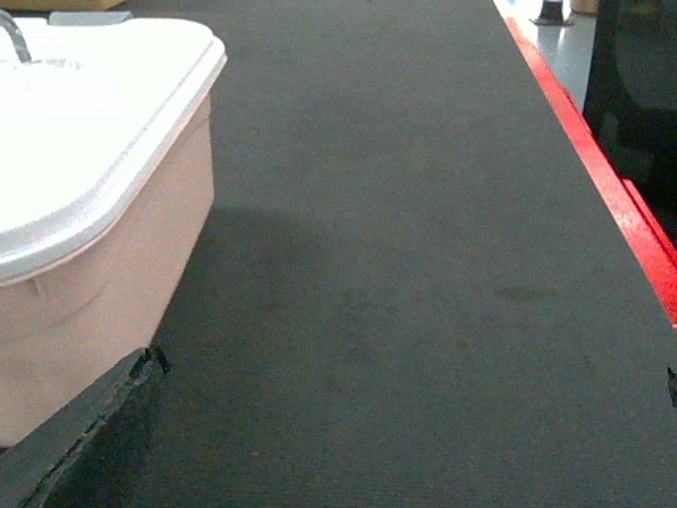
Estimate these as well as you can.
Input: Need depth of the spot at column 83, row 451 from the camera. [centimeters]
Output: 8.2 centimeters
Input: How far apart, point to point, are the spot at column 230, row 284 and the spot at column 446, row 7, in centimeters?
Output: 96.2 centimeters
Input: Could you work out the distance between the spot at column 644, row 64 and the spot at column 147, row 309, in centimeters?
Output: 121.6 centimeters
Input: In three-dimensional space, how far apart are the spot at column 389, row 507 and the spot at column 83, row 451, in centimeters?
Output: 27.8 centimeters
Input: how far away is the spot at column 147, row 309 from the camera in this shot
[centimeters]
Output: 39.7 centimeters
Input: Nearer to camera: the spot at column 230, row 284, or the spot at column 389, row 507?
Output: The spot at column 389, row 507
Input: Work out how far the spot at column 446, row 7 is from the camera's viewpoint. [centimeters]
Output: 123.8 centimeters
